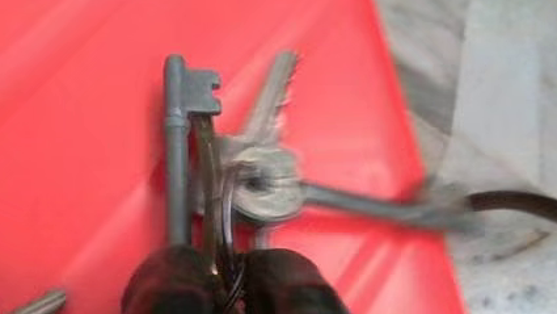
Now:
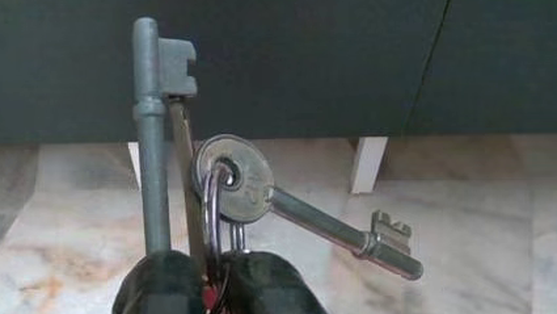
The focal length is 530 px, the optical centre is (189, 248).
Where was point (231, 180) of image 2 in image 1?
moved
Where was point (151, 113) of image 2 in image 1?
moved
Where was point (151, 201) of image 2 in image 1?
moved
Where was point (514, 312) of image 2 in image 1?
[445, 31]
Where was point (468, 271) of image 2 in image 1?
out of view
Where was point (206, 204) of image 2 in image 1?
moved
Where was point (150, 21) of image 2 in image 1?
moved
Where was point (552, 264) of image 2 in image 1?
out of view
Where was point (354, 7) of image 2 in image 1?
out of view
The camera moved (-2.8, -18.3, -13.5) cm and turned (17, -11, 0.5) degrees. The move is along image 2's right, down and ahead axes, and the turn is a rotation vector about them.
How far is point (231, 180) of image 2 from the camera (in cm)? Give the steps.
Match in image 1: it moved, so can't triangulate
Depth by eye ≈ 11.1 cm
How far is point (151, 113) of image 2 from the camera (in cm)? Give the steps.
Match in image 1: it moved, so can't triangulate
Depth by eye ≈ 10.4 cm
